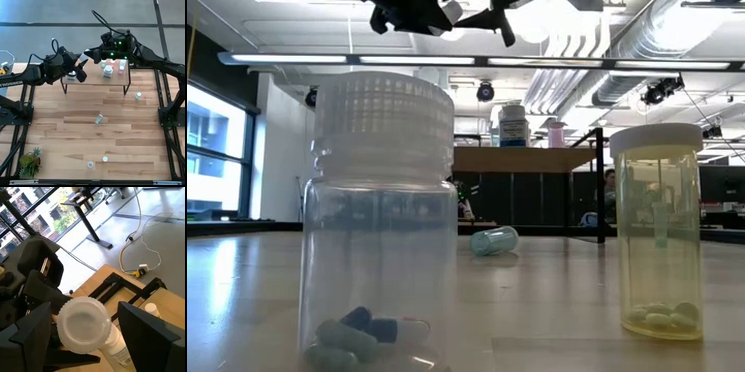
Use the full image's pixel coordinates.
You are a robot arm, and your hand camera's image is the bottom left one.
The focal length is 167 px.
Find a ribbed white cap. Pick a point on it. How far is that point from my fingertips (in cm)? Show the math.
Where the fingertips would meet: at (87, 308), depth: about 10.9 cm
Ribbed white cap: at (82, 325), depth: about 9.9 cm
Ahead = object depth - fingertip depth = 9.9 - 10.9 = -1.0 cm
Right of the fingertips: about -0.4 cm
Down from the fingertips: about 0.9 cm
Straight-line distance = sqrt(ahead^2 + right^2 + down^2) = sqrt((-1.0)^2 + (-0.4)^2 + 0.9^2) = 1.4 cm
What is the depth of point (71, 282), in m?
2.28
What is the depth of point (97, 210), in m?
3.33
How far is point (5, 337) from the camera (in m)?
0.06
